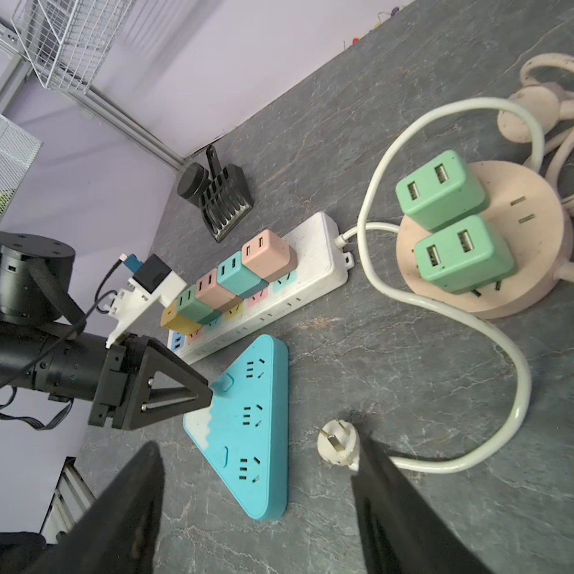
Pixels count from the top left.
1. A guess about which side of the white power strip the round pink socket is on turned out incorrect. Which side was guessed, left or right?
left
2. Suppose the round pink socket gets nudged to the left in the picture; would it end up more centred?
yes
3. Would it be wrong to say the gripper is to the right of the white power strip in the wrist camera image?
yes
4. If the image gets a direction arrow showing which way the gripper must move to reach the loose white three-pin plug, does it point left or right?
right
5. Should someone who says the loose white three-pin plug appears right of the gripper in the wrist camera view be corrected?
no
